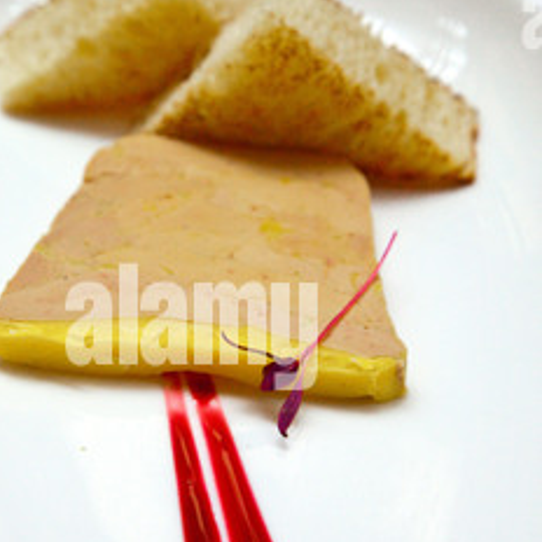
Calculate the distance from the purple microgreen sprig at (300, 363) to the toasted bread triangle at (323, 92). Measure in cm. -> ~6.8 cm
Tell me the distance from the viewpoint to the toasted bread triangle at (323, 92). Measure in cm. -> ~30.8 cm
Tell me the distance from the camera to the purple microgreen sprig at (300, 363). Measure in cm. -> ~26.7 cm
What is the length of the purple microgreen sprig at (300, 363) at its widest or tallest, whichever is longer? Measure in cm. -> ~3.9 cm
